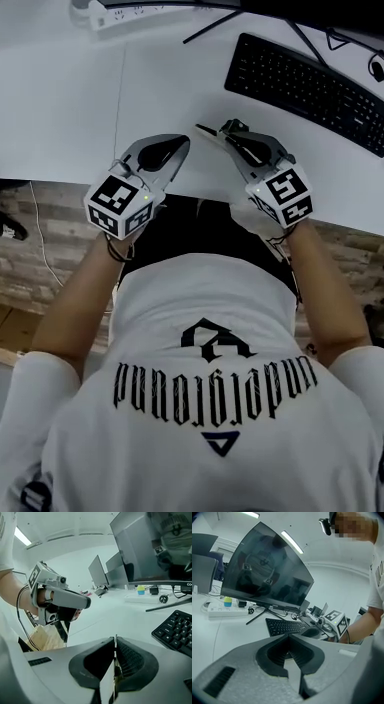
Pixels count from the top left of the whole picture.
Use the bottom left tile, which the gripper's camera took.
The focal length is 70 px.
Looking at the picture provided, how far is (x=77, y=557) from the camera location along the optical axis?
2830mm

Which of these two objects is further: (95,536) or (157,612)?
(95,536)

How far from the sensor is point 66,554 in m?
2.746

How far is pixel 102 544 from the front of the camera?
9.309ft

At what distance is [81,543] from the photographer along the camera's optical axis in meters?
2.715

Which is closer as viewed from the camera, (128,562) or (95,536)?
(128,562)

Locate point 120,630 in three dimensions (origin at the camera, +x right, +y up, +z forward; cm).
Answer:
(8.4, -8.3, 23.9)

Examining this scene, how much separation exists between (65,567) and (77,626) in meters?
3.284

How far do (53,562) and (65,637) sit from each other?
10.123 feet

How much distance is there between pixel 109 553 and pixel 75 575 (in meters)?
2.016

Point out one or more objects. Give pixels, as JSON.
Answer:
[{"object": "thin flat metal clip", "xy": [109, 682]}]

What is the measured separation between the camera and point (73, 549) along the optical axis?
2736mm

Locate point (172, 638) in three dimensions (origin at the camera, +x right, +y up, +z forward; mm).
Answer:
(169, -79, 100)

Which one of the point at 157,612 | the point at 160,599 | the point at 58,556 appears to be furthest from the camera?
the point at 58,556

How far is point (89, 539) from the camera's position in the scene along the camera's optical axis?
2.717m

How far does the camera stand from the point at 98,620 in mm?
374

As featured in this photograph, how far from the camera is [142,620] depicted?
230 millimetres

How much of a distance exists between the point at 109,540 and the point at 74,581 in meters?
2.845
